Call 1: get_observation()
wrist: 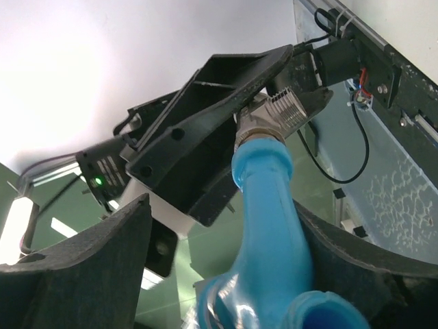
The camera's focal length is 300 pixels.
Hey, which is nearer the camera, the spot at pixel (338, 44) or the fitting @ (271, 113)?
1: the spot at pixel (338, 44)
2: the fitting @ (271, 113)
2: the fitting @ (271, 113)
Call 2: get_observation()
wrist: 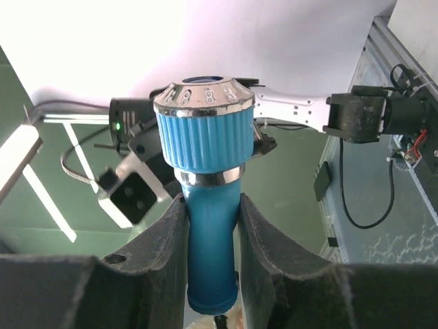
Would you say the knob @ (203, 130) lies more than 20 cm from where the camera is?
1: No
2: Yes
1: No
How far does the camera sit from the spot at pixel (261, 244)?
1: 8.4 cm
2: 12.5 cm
1: 8.4 cm
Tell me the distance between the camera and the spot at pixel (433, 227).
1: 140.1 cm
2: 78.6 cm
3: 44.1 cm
3: 44.1 cm
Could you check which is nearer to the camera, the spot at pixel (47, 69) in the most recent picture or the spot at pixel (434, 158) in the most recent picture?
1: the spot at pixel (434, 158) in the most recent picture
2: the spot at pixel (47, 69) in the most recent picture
1: the spot at pixel (434, 158) in the most recent picture
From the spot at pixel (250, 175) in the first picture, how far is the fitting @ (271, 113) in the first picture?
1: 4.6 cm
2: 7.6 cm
1: 4.6 cm
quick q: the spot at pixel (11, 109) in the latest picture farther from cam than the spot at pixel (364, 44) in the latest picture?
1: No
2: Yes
2: Yes
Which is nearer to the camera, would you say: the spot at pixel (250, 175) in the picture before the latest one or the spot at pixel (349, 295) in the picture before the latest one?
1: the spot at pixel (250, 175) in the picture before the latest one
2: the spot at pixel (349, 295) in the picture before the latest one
2: the spot at pixel (349, 295) in the picture before the latest one
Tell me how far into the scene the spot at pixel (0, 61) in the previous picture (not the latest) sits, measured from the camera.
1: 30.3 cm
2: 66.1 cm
2: 66.1 cm
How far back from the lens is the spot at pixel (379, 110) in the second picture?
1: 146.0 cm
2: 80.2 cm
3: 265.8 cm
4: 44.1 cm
4: 44.1 cm
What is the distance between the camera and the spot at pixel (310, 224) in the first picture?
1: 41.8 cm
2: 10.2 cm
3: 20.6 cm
2: 10.2 cm
